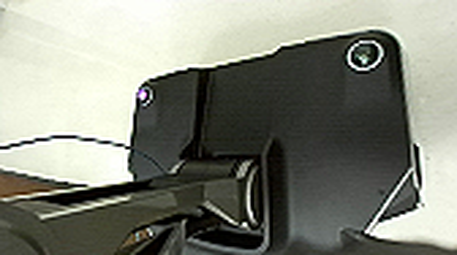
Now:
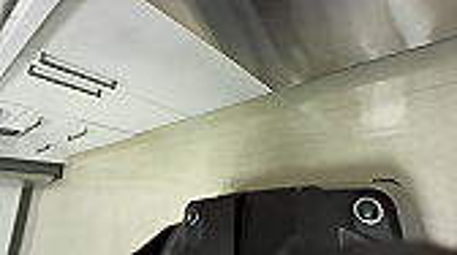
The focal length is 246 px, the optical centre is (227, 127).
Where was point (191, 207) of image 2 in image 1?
[145, 86]
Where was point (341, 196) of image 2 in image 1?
[332, 46]
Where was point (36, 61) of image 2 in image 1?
out of view
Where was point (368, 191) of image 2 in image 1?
[365, 33]
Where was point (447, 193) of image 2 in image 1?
[436, 67]
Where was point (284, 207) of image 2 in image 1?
[257, 76]
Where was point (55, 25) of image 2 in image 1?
out of view
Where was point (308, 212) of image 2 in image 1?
[288, 71]
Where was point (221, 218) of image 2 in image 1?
[180, 94]
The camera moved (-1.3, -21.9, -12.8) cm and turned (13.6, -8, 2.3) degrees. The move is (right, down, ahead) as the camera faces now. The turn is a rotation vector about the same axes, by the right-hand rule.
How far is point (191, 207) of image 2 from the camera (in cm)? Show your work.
Match in image 1: (145, 86)
Lens distortion: small
Corrected for the turn = (145, 86) rotated by (-13.6, 8, -2.3) degrees = (182, 148)
Disparity in y = 148 - 207 = -59 px
Pixels from centre = 148 - 127 = 21 px
Depth = (focal length × move down - pixels from centre × move ahead) / disparity = (246 × (-21.9) - 21 × (-12.8)) / (-59) = (-5387.4 - (-268.8)) / (-59) = -5118.6 / (-59) = 86.8 cm
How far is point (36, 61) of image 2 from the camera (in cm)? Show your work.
Match in image 1: out of view, so can't triangulate
Depth ≈ 77.1 cm
